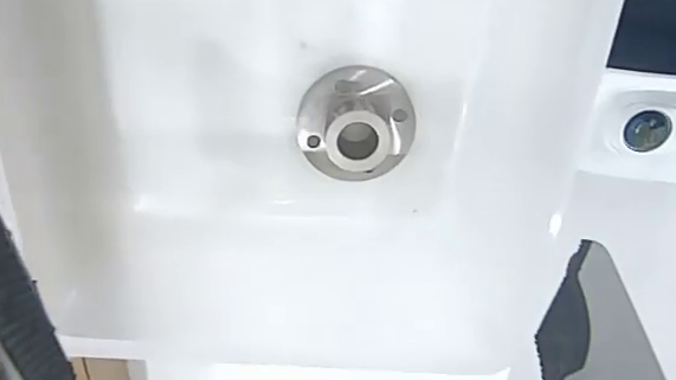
### Check whether the round metal flange at (x=356, y=121) measures more than 0.1 m from side to side. (Y/N)
N.

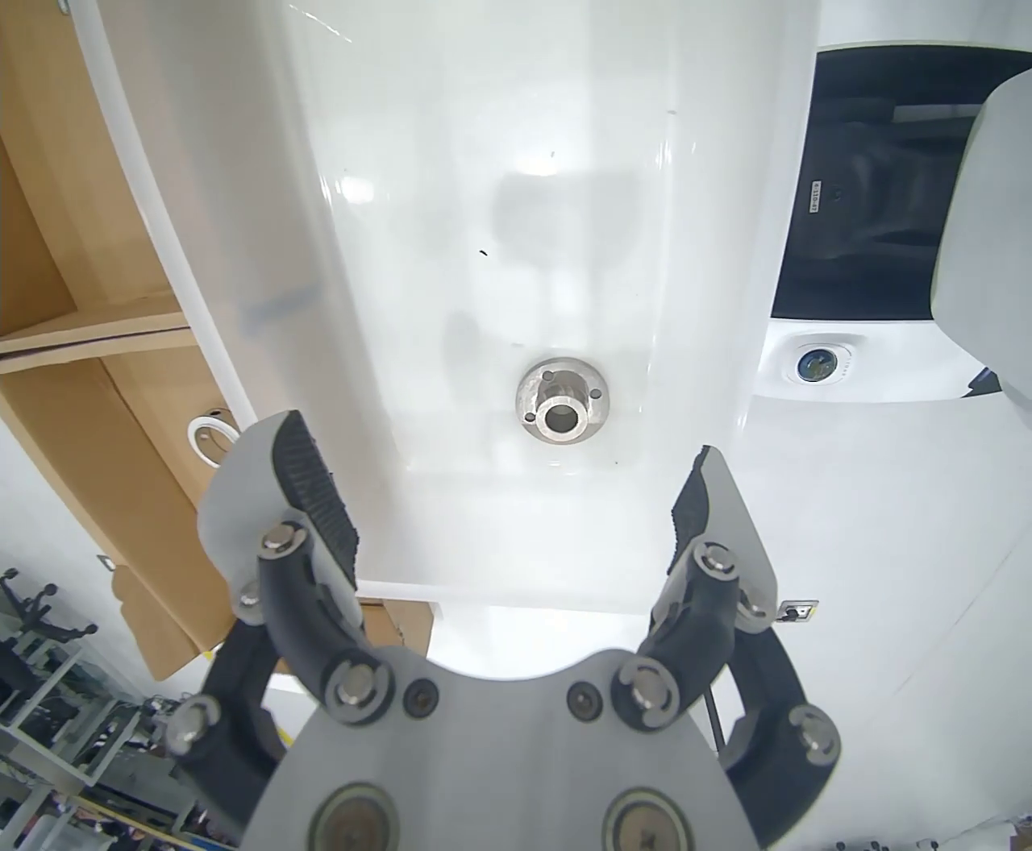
### Check whether the metal flanged bushing at (x=564, y=397) measures more than 0.09 m from side to side. (Y/N)
N.

